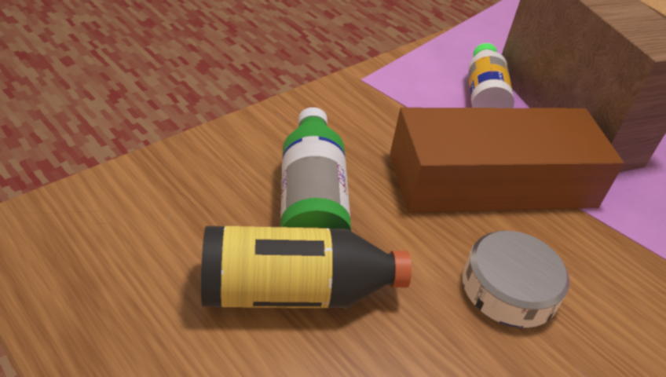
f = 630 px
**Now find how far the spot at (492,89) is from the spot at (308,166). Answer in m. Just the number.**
0.268

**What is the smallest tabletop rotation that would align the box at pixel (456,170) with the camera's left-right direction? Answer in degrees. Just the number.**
8

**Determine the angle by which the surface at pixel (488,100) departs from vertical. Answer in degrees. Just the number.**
0

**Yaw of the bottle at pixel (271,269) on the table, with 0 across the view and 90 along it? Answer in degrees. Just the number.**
4

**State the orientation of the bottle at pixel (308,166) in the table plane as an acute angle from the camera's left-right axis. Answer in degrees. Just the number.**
88

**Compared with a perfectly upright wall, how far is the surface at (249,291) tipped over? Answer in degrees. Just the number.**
14

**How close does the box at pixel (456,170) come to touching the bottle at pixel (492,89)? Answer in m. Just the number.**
0.053

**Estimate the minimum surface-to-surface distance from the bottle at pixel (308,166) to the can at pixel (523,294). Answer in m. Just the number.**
0.103

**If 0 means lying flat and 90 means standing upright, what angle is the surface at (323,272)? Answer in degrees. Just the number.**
45

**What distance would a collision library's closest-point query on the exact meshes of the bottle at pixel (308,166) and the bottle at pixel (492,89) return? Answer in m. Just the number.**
0.180

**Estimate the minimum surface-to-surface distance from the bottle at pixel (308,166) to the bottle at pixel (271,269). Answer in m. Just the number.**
0.004

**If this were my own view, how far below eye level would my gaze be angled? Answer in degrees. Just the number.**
43

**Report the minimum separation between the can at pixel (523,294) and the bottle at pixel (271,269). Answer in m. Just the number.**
0.056

